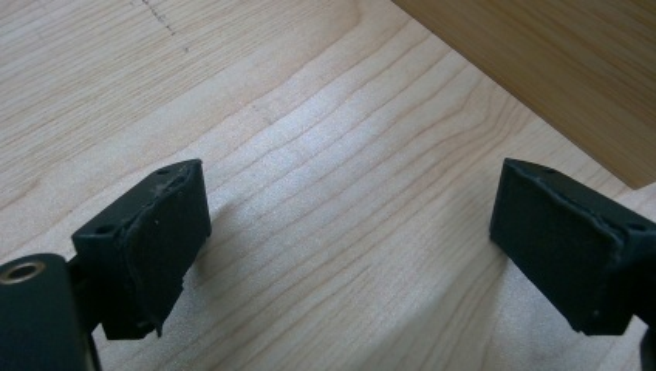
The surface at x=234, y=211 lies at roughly 10 centimetres from the camera.
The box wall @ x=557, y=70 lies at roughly 10 centimetres from the camera.
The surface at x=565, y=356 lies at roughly 9 centimetres from the camera.
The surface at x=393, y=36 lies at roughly 13 centimetres from the camera.
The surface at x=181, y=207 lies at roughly 8 centimetres from the camera.
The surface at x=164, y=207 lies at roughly 7 centimetres from the camera.
